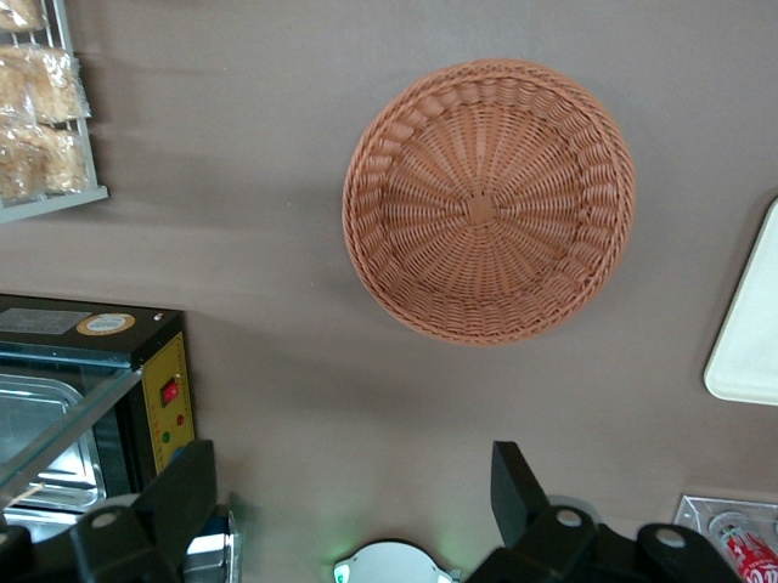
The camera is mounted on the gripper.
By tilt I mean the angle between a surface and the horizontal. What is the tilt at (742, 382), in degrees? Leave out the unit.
1
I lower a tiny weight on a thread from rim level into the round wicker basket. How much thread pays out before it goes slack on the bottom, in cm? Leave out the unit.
4.3
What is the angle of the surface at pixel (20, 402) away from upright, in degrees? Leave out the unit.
86
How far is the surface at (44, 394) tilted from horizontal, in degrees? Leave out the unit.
5
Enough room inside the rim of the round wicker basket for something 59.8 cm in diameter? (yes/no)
No.
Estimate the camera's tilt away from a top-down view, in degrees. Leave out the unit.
22
